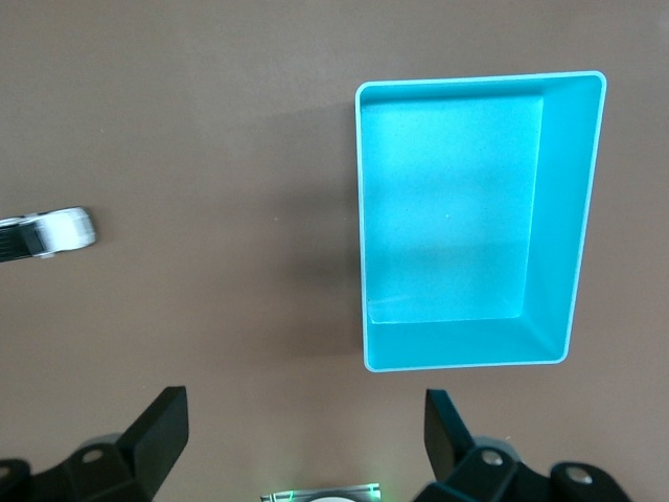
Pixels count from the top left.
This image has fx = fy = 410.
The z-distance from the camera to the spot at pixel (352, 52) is 18 inches.
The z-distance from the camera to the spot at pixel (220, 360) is 23 inches.
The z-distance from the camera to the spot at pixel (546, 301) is 20 inches.
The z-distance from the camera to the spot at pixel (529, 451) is 25 inches.
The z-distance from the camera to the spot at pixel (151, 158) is 20 inches.
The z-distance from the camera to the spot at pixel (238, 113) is 19 inches.
